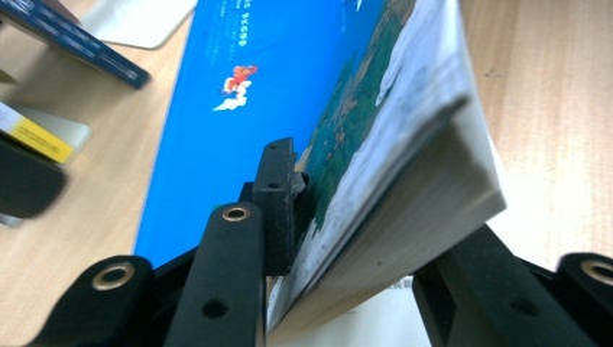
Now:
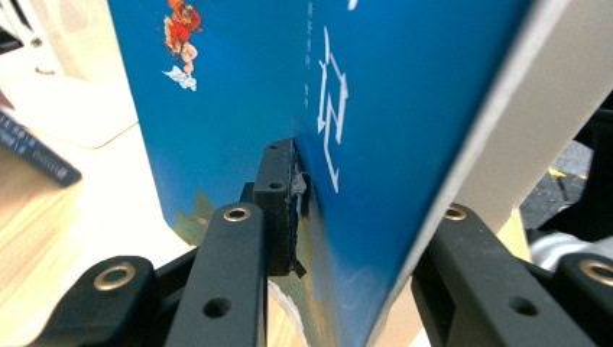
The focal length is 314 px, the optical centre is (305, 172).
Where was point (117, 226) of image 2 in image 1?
hidden
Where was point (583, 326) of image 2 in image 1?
on the gripper
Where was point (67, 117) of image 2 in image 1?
[125, 24]
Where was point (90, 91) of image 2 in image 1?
out of view
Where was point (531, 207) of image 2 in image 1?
out of view
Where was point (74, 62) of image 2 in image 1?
out of view
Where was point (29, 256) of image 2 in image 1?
[127, 150]
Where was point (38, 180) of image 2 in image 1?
[117, 86]
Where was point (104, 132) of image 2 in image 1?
[160, 31]
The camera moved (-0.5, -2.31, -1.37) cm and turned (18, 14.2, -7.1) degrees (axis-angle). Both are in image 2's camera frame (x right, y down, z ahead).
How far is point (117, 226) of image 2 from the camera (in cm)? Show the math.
In image 1: hidden, so can't triangulate
Estimated depth ≈ 21.3 cm
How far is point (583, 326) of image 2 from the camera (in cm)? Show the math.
In image 1: it moves with the camera, so can't triangulate
Estimated depth ≈ 5.4 cm
